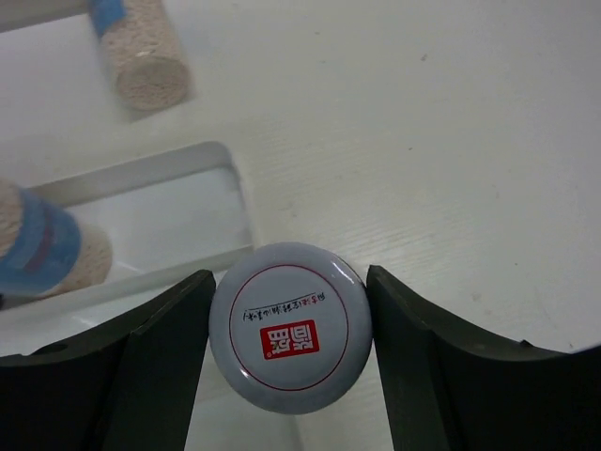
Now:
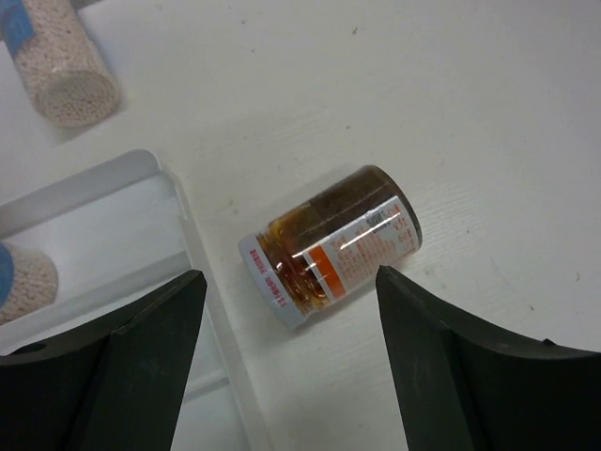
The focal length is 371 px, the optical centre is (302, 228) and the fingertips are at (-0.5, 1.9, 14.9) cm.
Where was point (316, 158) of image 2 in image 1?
[376, 174]
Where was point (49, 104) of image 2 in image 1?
[128, 85]
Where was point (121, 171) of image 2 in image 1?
[189, 160]
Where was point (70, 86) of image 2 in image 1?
[151, 71]
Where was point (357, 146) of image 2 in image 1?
[416, 167]
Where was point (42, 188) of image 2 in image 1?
[115, 165]
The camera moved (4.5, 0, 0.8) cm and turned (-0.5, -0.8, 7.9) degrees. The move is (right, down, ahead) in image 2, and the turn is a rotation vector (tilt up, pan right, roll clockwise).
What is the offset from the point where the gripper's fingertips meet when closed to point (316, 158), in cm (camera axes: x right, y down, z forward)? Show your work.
Match in image 1: (376, 174)
Lens distortion: small
Without the rotation = (376, 174) rotated by (0.5, 0.8, -7.9) degrees = (373, 160)
Disparity in x = 373 − 316 = 57 px
Pixels from centre = 373 − 302 = 71 px
Depth = (focal length × move right − pixels from centre × move ahead) / disparity = (371 × 4.5 − 71 × 0.8) / 57 = (1669.5 − 56.8) / 57 = 1612.7 / 57 = 28.3 cm
Right of the camera = (x − centre x) × depth / focal length = (316 − 302) × 28.3 / 371 = 1.1 cm
Down from the camera = (y − centre y) × depth / focal length = (158 − 228) × 28.3 / 371 = -5.3 cm
Offset = (right, down, depth) − fingertips = (1.1, -5.3, 28.3) − (-0.5, 1.9, 14.9) = (1.6, -7.2, 13.4) cm
Would the fingertips close on that exact spot? no
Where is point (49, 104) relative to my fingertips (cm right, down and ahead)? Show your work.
Match in image 1: (128, 85)
Lens distortion: small
Without the rotation = (128, 85) rotated by (0.5, 0.8, -7.9) degrees = (116, 107)
Disparity in x = 116 − 49 = 67 px
Pixels from centre = 116 − 302 = -186 px
Depth = (focal length × move right − pixels from centre × move ahead) / disparity = (371 × 4.5 − (-186) × 0.8) / 67 = (1669.5 − (-148.8)) / 67 = 1818.3 / 67 = 27.1 cm
Right of the camera ≈ -18.8 cm
Down from the camera ≈ -9.2 cm
Offset = (right, down, depth) − fingertips = (-18.8, -9.2, 27.1) − (-0.5, 1.9, 14.9) = (-18.3, -11.1, 12.2) cm
Would the fingertips close on that exact spot? no
